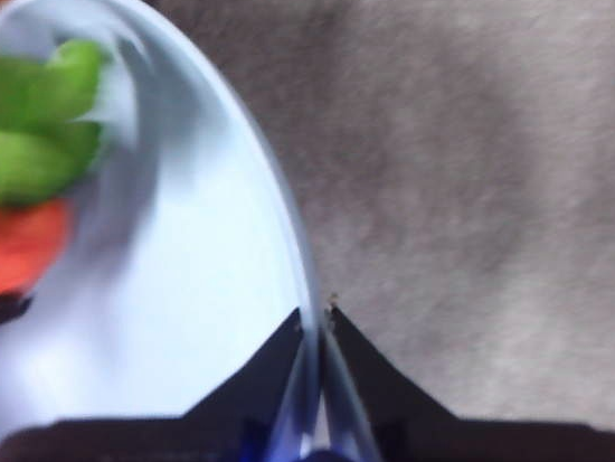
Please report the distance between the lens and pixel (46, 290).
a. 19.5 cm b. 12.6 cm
a
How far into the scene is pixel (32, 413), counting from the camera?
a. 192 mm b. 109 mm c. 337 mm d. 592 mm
a
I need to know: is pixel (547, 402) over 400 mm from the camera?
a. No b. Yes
a
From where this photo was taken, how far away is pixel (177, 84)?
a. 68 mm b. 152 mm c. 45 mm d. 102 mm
b
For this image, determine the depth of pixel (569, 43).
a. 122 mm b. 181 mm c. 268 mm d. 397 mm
b
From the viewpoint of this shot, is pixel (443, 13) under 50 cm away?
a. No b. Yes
b
